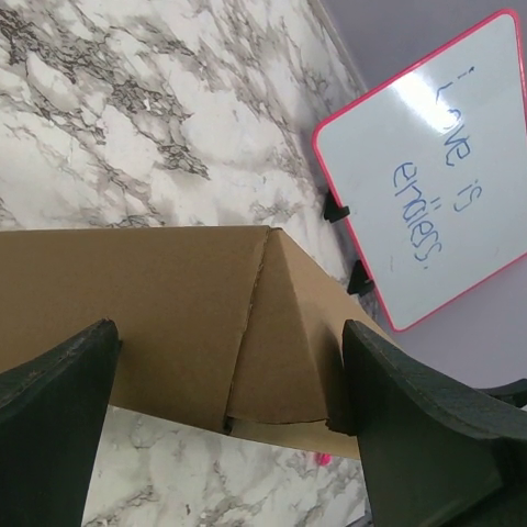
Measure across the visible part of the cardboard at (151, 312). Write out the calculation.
Actual size ≈ 5.8 cm
Opposite edges: (129, 408), (172, 228)
Apparent size = √((172 - 129)² + (408 - 228)²) = 185 px
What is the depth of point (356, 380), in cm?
12.9
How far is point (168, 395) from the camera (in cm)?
13.5
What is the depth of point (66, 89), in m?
0.297
